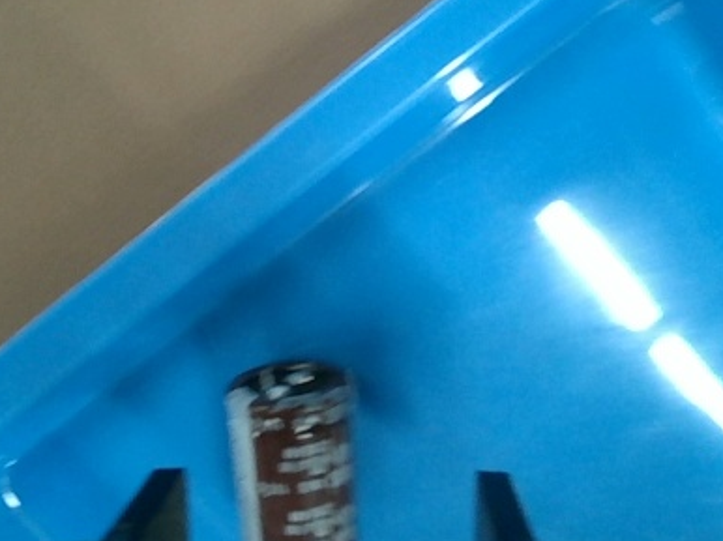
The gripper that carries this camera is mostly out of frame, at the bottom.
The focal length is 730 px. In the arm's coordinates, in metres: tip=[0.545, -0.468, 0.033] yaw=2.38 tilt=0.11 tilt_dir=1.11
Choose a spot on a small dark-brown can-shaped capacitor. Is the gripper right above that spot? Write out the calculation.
Small dark-brown can-shaped capacitor: pixel (287, 407)
Going straight down, the gripper lands at: (330, 501)
Gap right in the image ≈ -0.010 m
Gap up in the image ≈ 0.024 m
Image right, in the arm's axes = (cos(yaw), sin(yaw)) = (cos(2.38), sin(2.38)) = (-0.724, 0.690)
Image up, in the arm's axes = (-sin(yaw), cos(yaw)) = (-0.690, -0.724)
Move = gap right · image right + gap up · image up = -0.010 · (-0.724, 0.690) + 0.024 · (-0.690, -0.724) = (-0.009, -0.024) m
New position = tip + move = (0.545, -0.468) + (-0.009, -0.024) = (0.536, -0.492) m
Length of the move = √((-0.009)² + (-0.024)²) = 0.026 m
Lined up (within 0.02 m)? 0.026 ≥ 0.02, so no
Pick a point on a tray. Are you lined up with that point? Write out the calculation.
Tray: pixel (620, 229)
Going straight down, the gripper lands at: (330, 501)
Gap right in the image ≈ 0.074 m
Gap up in the image ≈ 0.063 m
Image right, in the arm's axes = (cos(yaw), sin(yaw)) = (cos(2.38), sin(2.38)) = (-0.724, 0.690)
Image up, in the arm's axes = (-sin(yaw), cos(yaw)) = (-0.690, -0.724)
Move = gap right · image right + gap up · image up = 0.074 · (-0.724, 0.690) + 0.063 · (-0.690, -0.724) = (-0.097, 0.005) m
New position = tip + move = (0.545, -0.468) + (-0.097, 0.005) = (0.448, -0.463) m
Length of the move = √((-0.097)² + 0.005²) = 0.097 m
Lined up (within 0.02 m)? 0.097 ≥ 0.02, so no
